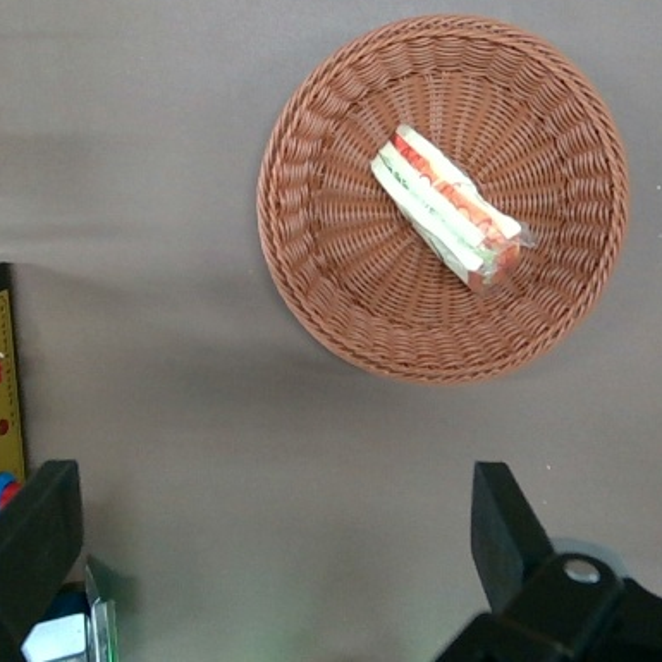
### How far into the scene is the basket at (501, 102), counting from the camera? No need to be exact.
Looks like 56 centimetres.

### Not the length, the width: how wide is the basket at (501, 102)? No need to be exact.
Probably around 29 centimetres.

